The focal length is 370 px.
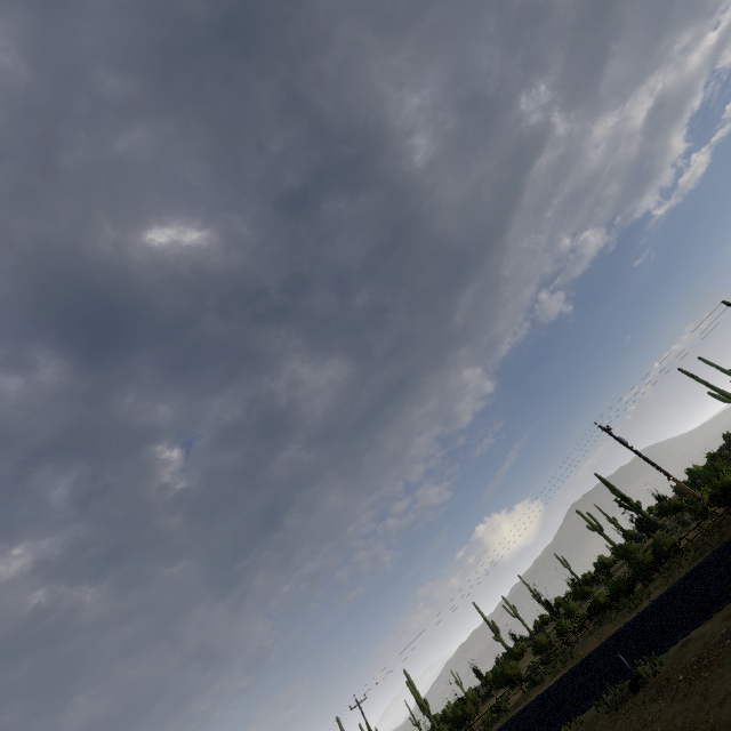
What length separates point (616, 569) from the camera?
153 ft

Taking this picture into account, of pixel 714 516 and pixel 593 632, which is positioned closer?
pixel 714 516

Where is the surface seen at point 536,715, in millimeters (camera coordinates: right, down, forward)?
(9220, 18902, 19734)

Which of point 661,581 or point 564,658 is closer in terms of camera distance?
point 661,581

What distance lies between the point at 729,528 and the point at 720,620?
1149 centimetres

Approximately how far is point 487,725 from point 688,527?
22.8 m

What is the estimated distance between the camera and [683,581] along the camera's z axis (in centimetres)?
1825

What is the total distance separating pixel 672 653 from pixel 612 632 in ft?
38.8

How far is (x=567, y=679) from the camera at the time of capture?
2095 cm

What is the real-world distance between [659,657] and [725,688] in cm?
549

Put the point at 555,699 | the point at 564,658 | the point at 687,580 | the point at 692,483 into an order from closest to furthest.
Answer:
the point at 687,580 < the point at 555,699 < the point at 564,658 < the point at 692,483

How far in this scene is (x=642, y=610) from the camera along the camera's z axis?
20.1m

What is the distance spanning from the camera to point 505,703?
92.0 feet

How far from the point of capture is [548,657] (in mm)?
28250

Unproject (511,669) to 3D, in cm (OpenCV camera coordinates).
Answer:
(1361, 2845, 3416)

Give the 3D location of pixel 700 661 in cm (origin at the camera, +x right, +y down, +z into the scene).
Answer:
(972, 860, 1060)

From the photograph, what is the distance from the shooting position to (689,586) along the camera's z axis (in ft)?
55.3

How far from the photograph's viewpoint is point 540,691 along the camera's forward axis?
24.2 metres

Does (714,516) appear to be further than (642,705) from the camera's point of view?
Yes

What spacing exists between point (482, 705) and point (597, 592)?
18.8 meters

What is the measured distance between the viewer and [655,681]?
12.0 meters

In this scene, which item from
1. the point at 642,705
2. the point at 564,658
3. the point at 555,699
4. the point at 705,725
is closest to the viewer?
the point at 705,725

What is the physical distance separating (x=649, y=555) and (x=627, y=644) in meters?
10.3
